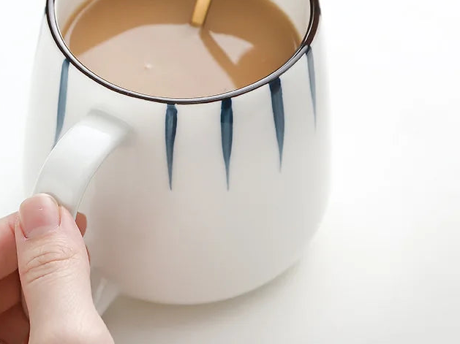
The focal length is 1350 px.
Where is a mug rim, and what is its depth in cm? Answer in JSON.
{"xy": [183, 100], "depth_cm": 38.1}
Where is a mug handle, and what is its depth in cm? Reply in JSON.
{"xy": [79, 174], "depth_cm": 37.4}
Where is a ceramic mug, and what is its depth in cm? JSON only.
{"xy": [183, 150], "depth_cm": 38.6}
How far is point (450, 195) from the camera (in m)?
0.476
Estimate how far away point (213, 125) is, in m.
0.383
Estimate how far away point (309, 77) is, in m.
0.397
